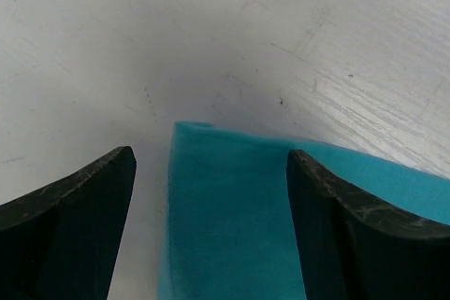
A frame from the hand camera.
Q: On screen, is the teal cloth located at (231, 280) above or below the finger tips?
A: Below.
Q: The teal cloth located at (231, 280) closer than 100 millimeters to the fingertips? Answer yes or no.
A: Yes.
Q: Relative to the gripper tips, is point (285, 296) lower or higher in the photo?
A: Lower.
